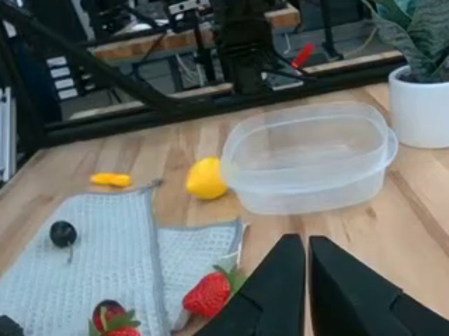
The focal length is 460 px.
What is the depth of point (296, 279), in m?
0.080
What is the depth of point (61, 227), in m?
0.432
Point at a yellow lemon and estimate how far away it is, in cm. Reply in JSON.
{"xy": [205, 185], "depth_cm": 45.7}
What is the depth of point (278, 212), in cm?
42.1
